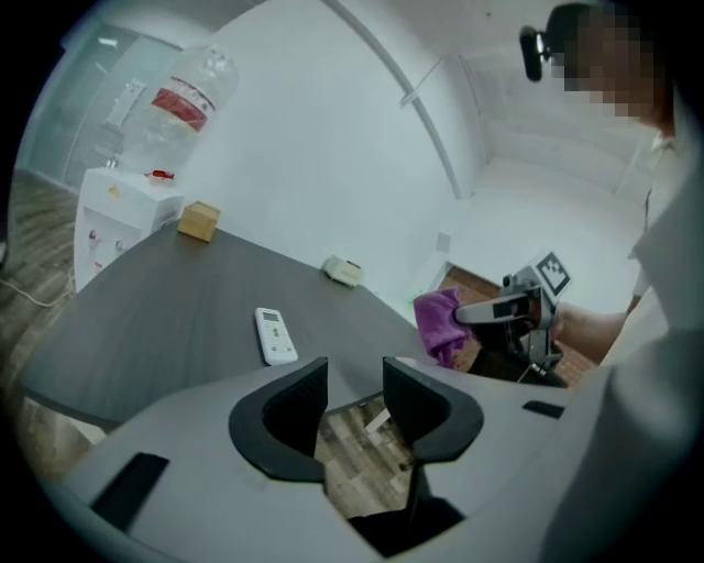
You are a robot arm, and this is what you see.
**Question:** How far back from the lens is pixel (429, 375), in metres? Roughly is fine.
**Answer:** Approximately 0.07 m.

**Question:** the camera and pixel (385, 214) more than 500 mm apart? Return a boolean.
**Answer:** True

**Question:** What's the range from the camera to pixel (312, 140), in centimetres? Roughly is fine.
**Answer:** Its depth is about 66 cm.

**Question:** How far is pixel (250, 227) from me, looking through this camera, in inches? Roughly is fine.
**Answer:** Estimated at 28 in.

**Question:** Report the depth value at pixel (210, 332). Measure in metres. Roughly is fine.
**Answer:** Roughly 0.19 m.

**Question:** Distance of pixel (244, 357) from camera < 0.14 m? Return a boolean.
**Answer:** False

